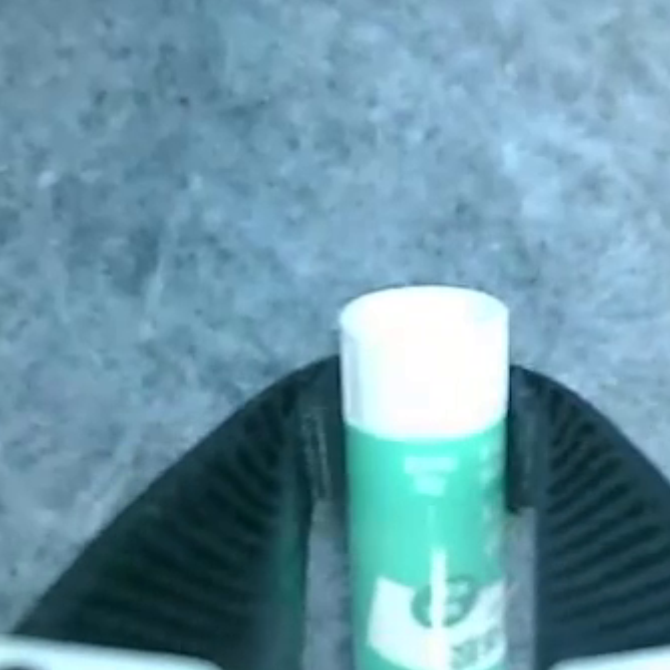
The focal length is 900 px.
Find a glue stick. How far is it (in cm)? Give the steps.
Position in the image: (428, 496)
Opposite edges: (348, 492), (504, 492)
Size in the image = 504 − 348 = 156 px
Real size ≈ 2.0 cm
Distance = focal length × real size ÷ size in the image = 900 × 2.0 ÷ 156 = 11.5 cm
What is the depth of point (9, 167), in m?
0.129
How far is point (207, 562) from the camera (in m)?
0.090
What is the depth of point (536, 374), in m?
0.128
